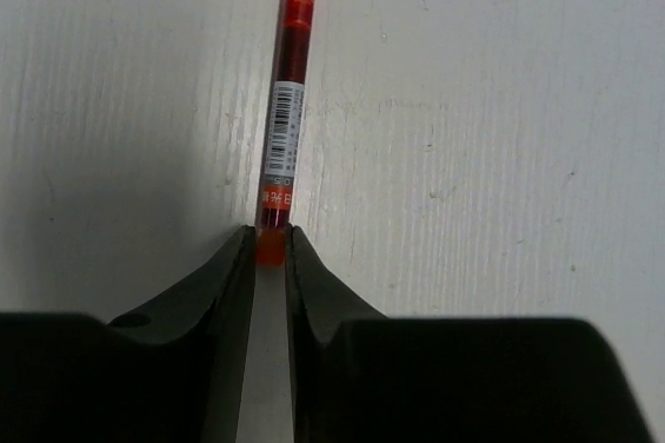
Operator: Under 1 inch from my fingertips to the pen?
Robot: no
